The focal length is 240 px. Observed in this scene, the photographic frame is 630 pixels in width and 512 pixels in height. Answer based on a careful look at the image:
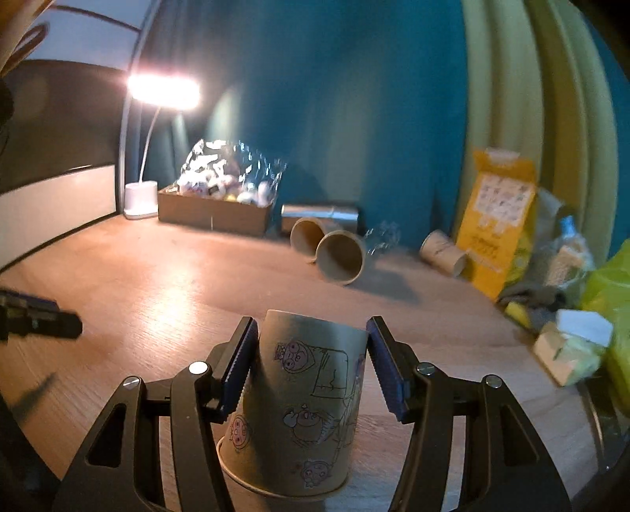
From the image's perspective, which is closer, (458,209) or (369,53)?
(369,53)

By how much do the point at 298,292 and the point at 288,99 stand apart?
422 mm

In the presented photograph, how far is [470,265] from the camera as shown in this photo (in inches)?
16.15

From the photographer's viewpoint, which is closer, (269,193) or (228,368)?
(228,368)

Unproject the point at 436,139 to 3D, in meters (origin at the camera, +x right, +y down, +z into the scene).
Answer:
(0.291, -0.275, 0.458)

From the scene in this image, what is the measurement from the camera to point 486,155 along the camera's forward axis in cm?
33.3

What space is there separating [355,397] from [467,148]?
2.007ft

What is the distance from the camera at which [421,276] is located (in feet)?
1.340

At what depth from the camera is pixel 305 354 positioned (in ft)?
0.288

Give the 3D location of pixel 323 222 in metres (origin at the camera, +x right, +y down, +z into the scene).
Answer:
(0.021, -0.059, 0.396)

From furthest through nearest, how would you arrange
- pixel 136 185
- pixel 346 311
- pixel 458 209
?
pixel 458 209 → pixel 136 185 → pixel 346 311

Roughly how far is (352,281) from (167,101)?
53.5 centimetres

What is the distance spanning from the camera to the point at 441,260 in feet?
1.405

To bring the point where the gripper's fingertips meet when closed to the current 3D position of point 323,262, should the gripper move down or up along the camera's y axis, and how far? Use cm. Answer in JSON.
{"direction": "up", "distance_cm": 3.0}

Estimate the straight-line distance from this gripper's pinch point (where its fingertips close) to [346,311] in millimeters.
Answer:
160

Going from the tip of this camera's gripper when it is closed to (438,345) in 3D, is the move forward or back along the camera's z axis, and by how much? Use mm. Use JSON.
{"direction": "forward", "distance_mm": 107}

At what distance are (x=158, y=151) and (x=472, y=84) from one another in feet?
2.619

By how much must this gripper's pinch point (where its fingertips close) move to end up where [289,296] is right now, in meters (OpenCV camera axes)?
(-0.027, 0.011, 0.164)

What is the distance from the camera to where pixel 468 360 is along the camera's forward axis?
0.212 metres

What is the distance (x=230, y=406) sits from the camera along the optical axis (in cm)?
6.9

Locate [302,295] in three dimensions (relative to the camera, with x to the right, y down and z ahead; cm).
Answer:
(-1.1, 4.7, 30.0)

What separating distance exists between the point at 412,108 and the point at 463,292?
403 mm

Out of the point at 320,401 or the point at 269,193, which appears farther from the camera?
the point at 269,193

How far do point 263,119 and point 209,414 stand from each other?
1.813 ft

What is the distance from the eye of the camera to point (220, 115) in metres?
0.462

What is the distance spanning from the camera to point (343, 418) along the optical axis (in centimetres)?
8.4

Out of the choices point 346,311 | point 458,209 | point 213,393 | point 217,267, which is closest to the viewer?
point 213,393
